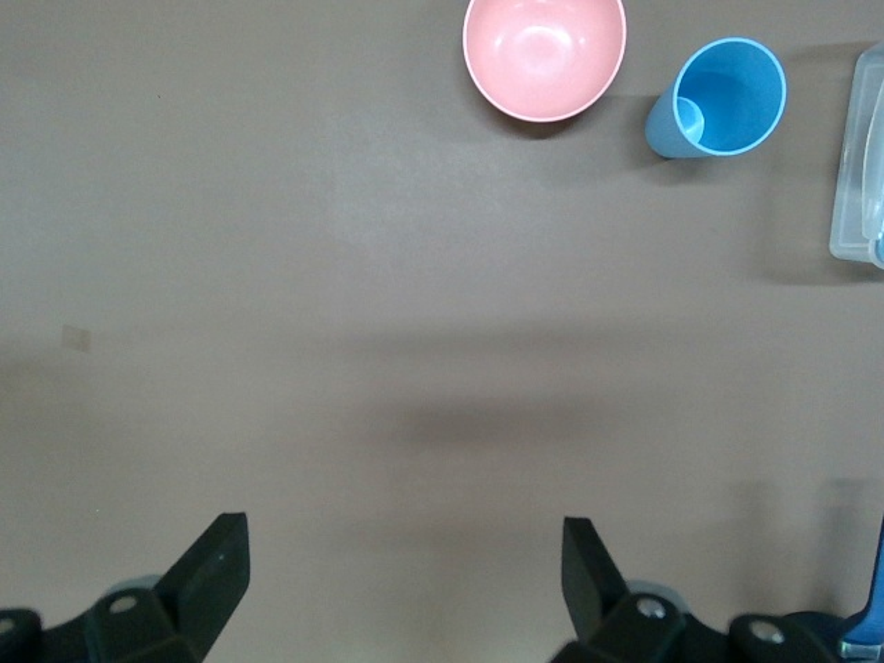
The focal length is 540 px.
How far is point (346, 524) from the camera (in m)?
0.580
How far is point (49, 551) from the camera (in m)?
0.597
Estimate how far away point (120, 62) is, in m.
0.505
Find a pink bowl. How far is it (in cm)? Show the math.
Location: (542, 57)
Edges: (466, 61), (620, 61)
Size in pixels = 620 - 466 = 154 px
Actual size ~ 13.0 cm
Distance from the camera = focal length * actual size / size in pixels = 540 * 13.0 / 154 = 45.6 cm
